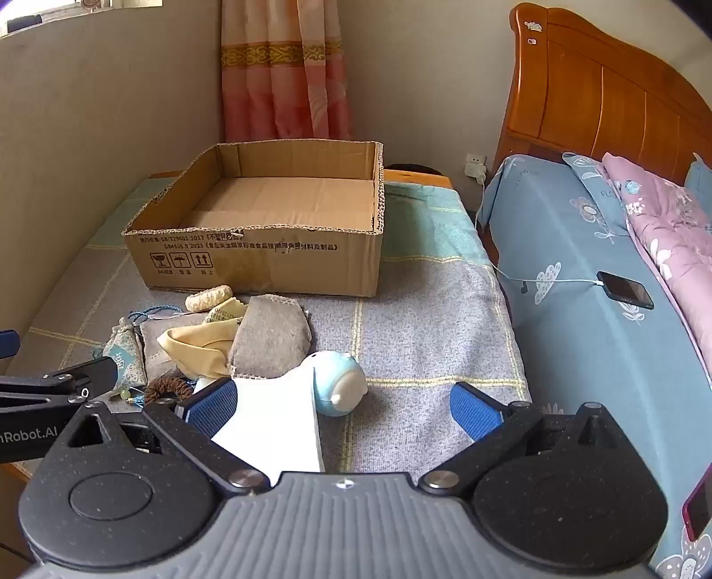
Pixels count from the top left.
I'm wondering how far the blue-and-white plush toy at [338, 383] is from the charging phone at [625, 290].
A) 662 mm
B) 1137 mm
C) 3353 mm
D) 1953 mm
A)
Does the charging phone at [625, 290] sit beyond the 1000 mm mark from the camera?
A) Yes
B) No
B)
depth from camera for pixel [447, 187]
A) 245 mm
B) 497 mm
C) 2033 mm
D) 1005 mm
B)
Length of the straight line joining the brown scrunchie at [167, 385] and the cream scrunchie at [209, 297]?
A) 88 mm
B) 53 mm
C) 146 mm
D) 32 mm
A)
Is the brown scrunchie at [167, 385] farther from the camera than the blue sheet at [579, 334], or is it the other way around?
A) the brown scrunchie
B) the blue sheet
B)
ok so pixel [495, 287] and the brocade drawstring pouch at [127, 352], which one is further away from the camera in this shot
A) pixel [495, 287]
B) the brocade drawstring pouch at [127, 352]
A)
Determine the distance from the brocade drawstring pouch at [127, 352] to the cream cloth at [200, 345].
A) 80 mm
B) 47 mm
A)
